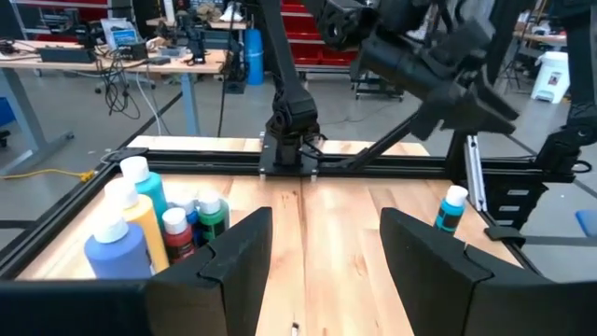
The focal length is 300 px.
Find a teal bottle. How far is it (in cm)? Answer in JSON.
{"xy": [145, 180], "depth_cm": 35.8}
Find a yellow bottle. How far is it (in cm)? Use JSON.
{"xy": [133, 203], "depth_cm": 31.7}
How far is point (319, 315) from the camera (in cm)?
37.6
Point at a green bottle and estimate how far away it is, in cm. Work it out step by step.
Location: (212, 214)
Endpoints: (199, 217), (224, 216)
Size in pixels = sqrt((224 - 199)^2 + (217 - 216)^2) = 25 px
Physical size: about 3.3 cm
Distance = focal length * physical size / size in pixels = 300 * 3.3 / 25 = 39.6 cm
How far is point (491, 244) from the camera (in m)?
0.50
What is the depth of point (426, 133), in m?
0.34
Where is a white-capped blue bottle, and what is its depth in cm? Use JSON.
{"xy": [452, 205], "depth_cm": 45.7}
